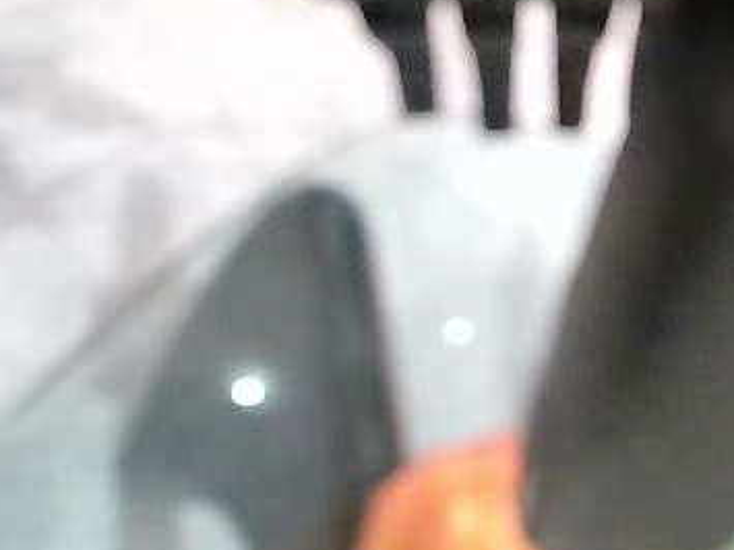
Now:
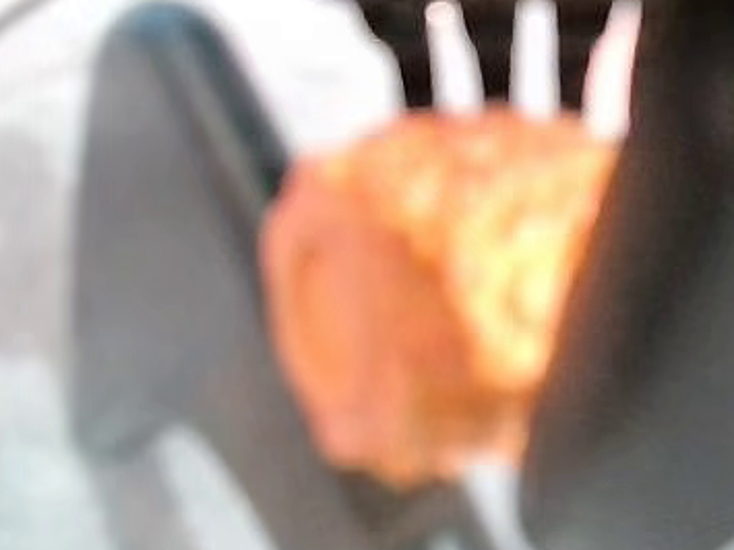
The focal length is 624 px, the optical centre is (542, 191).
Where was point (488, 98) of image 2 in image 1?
on the gripper
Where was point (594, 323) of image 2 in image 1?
on the gripper
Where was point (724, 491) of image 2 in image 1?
on the gripper
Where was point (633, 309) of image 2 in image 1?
on the gripper
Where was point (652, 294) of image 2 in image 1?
on the gripper
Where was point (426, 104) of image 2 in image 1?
on the gripper
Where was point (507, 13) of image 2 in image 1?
on the gripper
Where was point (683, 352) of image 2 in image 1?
on the gripper
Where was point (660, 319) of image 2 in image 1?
on the gripper
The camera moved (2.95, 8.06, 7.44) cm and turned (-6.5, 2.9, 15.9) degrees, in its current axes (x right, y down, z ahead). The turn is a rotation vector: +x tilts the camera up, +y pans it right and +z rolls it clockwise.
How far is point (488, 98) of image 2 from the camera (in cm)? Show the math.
Match in image 1: it moves with the camera, so can't triangulate
Estimated depth ≈ 14.5 cm
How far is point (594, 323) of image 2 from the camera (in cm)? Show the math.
Match in image 1: it moves with the camera, so can't triangulate
Estimated depth ≈ 6.8 cm
